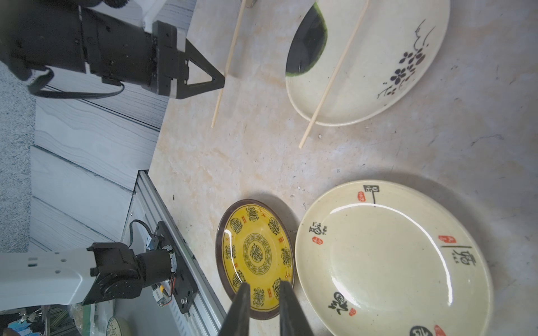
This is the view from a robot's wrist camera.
- Measuring x from the photo's centre, increasing to the right, is the cream plate at [393, 271]'s horizontal error positive or negative?
- Positive
- Which side of centre, left or right, is the only one the cream plate at [393, 271] is present in?
- Right
